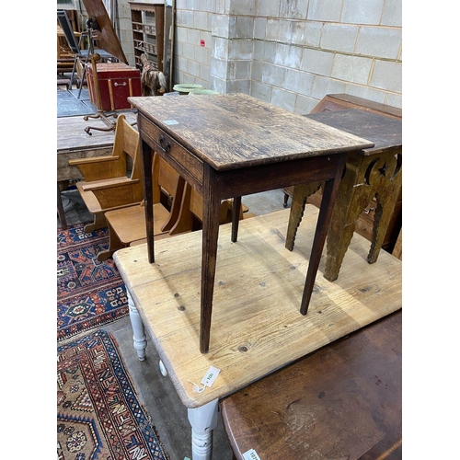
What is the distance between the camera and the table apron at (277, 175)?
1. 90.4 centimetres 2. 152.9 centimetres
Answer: 2. 152.9 centimetres
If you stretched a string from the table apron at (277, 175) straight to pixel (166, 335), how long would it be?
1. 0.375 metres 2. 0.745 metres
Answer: 2. 0.745 metres
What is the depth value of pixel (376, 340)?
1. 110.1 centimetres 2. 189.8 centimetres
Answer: 2. 189.8 centimetres
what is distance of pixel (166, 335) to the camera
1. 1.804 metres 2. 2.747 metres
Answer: 1. 1.804 metres
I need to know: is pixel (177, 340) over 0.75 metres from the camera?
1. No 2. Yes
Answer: 2. Yes
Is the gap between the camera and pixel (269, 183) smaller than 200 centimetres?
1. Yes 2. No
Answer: 1. Yes
